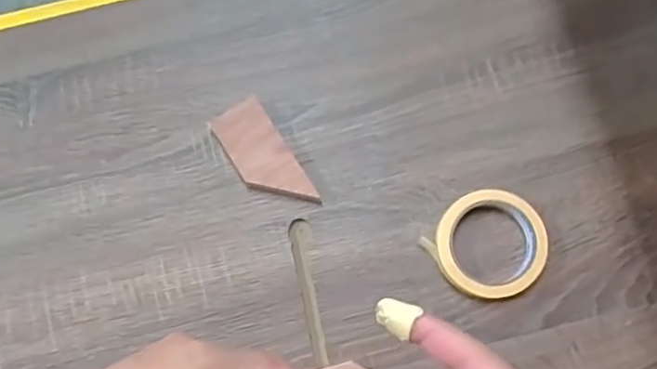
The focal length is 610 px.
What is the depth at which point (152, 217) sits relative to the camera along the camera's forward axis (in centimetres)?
60.4

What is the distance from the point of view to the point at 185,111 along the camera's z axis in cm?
62.9

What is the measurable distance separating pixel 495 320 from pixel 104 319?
1.232ft

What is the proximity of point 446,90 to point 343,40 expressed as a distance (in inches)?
4.77

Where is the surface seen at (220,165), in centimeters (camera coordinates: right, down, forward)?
(-10.9, -1.9, 61.1)

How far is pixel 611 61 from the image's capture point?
2.109 feet

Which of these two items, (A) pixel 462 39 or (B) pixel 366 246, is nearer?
(B) pixel 366 246

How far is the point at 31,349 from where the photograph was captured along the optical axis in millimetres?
578

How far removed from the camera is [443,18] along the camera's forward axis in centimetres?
66.2

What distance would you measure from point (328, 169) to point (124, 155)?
0.209 meters

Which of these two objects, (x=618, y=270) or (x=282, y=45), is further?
(x=282, y=45)

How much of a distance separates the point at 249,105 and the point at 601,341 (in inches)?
16.02

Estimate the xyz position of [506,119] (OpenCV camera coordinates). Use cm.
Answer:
(18.2, -6.6, 62.8)

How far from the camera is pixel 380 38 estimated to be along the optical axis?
65.5 cm

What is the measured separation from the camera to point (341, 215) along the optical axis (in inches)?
23.66

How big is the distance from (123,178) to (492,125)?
0.380 metres

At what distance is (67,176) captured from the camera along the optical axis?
1.989ft

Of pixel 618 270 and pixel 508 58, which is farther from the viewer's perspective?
pixel 508 58

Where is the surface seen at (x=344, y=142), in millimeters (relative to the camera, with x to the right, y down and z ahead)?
(16, -43, 623)

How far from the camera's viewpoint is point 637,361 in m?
0.572

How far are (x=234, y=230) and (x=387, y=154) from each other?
17.2cm
